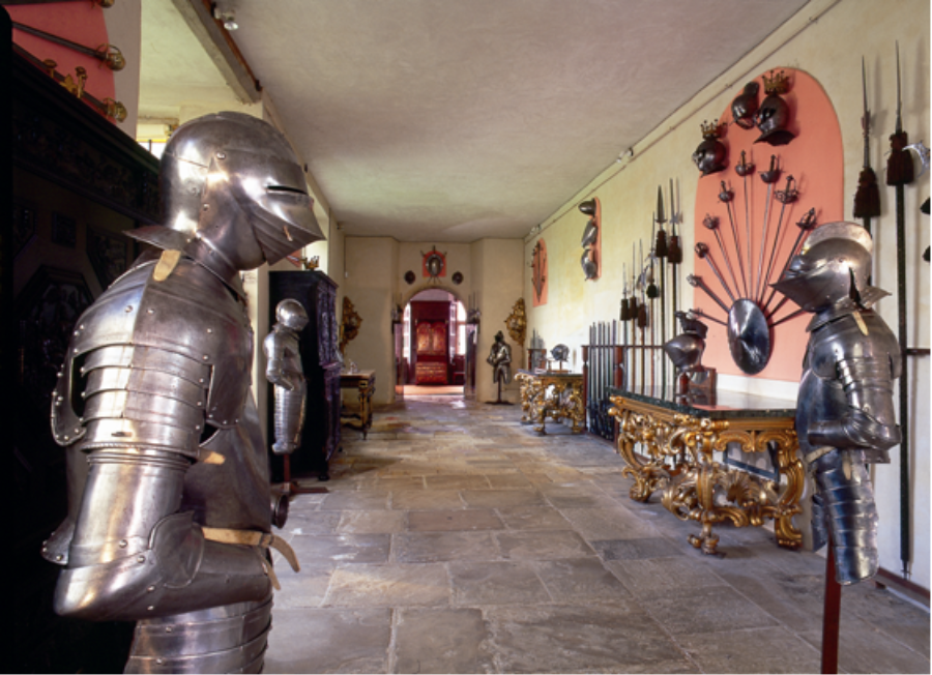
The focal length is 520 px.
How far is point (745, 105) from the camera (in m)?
3.918
